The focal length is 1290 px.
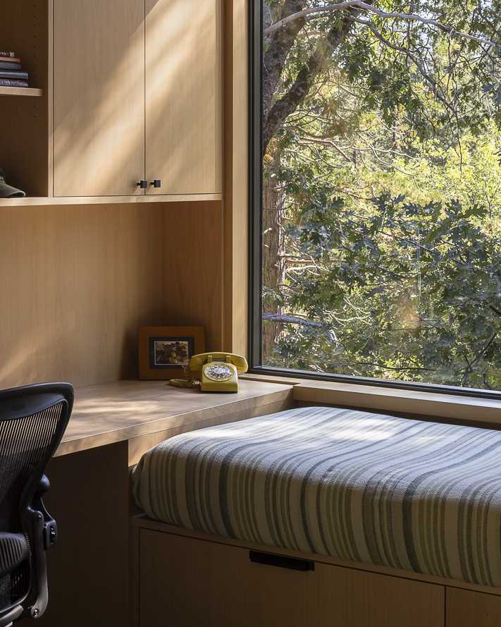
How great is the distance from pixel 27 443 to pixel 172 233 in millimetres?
1829

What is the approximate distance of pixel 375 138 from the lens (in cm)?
449

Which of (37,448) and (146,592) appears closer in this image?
(37,448)

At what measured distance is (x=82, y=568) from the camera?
406 cm

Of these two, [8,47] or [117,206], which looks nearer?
[8,47]

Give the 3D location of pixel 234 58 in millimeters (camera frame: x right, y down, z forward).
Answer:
(-55, -917, 4628)

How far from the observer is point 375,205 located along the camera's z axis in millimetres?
4500

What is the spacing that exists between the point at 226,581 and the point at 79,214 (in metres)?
1.38

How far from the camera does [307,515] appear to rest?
3602mm

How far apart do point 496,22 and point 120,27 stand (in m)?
1.23

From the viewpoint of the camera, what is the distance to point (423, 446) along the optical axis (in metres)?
3.90

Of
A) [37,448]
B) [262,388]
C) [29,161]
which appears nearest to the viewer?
[37,448]

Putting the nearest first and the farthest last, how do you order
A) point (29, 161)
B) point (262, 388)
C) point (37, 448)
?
point (37, 448), point (29, 161), point (262, 388)

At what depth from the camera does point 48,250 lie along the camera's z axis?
4.30m

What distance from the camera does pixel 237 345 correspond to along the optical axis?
15.5 feet

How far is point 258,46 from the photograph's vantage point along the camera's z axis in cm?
471

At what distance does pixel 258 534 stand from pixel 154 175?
1274 millimetres

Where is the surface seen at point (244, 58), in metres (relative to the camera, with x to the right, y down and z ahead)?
(-0.02, -0.93, 4.68)

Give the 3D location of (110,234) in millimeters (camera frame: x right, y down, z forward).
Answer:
(-497, -280, 4565)

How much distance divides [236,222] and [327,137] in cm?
45

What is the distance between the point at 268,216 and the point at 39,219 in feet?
2.97

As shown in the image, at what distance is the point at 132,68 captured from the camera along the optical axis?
13.6ft

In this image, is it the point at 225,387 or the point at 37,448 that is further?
the point at 225,387
